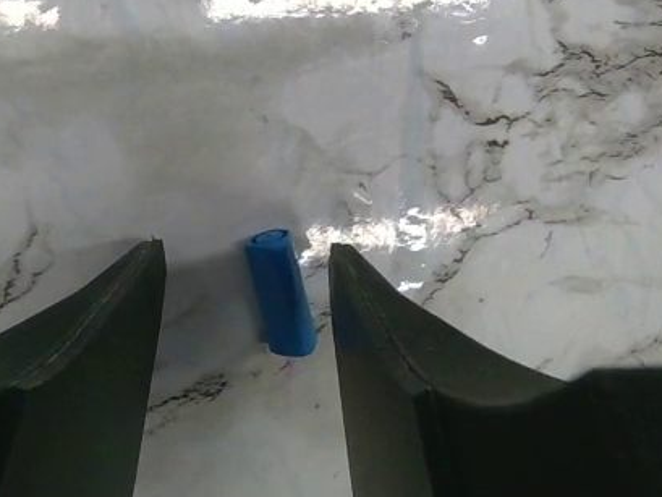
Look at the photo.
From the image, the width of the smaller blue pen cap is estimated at 0.5 inches.
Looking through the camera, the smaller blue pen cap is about 6.1 inches away.
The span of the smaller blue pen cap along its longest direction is 1.3 inches.
